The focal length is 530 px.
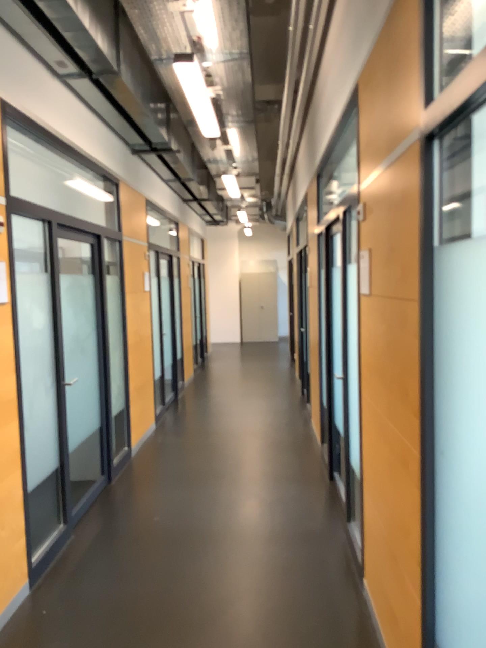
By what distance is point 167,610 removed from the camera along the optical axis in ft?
8.73

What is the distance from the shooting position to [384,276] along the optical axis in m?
2.13

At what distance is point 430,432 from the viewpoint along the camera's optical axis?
5.42ft

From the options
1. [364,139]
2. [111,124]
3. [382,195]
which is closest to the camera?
[382,195]

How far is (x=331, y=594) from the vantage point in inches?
108

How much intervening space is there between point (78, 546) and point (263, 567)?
1.17 metres

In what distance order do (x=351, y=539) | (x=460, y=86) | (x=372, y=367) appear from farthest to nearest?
(x=351, y=539) → (x=372, y=367) → (x=460, y=86)

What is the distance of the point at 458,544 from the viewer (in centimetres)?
142

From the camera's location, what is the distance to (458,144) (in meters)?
1.56

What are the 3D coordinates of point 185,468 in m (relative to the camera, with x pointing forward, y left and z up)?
(4.64, 0.50, -1.32)

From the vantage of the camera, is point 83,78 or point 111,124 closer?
point 83,78

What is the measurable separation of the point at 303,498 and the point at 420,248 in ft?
9.16

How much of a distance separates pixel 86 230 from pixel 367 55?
2.21 meters

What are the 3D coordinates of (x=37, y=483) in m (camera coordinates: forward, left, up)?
(3.08, 1.18, -0.96)

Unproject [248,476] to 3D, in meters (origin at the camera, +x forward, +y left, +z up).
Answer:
(4.43, -0.05, -1.33)

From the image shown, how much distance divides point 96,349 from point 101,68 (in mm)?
2090

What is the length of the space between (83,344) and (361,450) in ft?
7.97

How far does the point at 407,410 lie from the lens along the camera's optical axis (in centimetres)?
183

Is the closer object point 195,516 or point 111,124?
point 195,516

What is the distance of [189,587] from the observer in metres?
2.86

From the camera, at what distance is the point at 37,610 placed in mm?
2670

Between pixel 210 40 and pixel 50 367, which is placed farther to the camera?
pixel 210 40

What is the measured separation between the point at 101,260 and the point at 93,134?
987 millimetres
